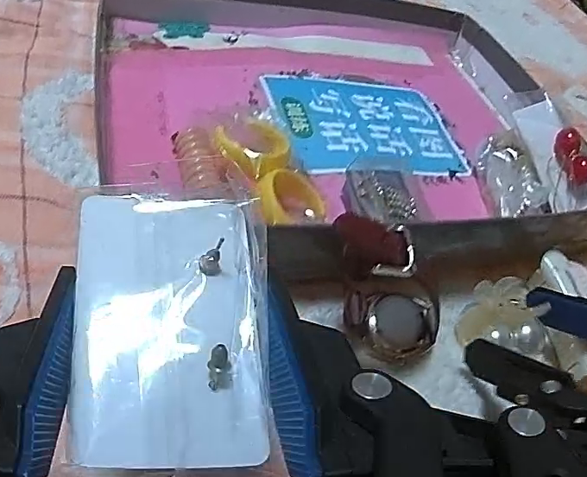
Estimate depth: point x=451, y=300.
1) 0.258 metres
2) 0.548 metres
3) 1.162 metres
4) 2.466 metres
1)
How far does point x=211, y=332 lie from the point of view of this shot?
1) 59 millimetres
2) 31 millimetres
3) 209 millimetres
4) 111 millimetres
4)
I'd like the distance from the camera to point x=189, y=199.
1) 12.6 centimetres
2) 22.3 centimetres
1)
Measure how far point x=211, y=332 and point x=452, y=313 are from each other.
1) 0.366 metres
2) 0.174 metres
2)
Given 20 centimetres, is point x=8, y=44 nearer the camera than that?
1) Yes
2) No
2)
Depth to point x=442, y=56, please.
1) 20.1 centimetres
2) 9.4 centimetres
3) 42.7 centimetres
3)
